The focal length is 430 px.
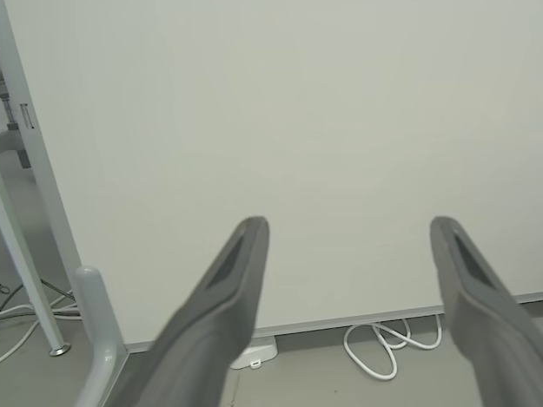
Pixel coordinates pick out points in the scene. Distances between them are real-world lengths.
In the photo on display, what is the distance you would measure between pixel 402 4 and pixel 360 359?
0.622m

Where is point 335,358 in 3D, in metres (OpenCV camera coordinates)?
(0.124, 0.300, 0.810)

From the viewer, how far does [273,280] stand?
765mm

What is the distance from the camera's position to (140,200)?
28.43 inches

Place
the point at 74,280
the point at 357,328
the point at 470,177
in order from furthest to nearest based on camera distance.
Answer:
the point at 357,328 > the point at 74,280 > the point at 470,177

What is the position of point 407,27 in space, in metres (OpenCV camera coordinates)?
(0.195, -0.259, 0.587)

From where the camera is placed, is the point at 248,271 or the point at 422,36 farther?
the point at 422,36

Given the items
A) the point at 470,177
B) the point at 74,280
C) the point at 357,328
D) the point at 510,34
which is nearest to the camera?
the point at 510,34

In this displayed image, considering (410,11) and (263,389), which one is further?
(263,389)

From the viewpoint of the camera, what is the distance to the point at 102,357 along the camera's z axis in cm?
79.9

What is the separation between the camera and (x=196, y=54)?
62.6cm

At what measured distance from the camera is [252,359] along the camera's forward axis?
2.711ft

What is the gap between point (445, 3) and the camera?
570 millimetres

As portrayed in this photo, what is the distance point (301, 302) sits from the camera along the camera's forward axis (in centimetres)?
78.4

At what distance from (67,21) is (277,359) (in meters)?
0.653

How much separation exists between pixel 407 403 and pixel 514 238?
35.2 centimetres

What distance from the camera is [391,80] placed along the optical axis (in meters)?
0.619

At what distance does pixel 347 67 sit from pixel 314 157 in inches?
5.83

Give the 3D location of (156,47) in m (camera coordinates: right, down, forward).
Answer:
(-0.155, -0.218, 0.627)

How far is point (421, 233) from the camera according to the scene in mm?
717

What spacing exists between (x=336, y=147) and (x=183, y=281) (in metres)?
0.352

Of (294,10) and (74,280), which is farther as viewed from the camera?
(74,280)

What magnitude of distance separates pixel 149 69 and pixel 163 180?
16.8 cm
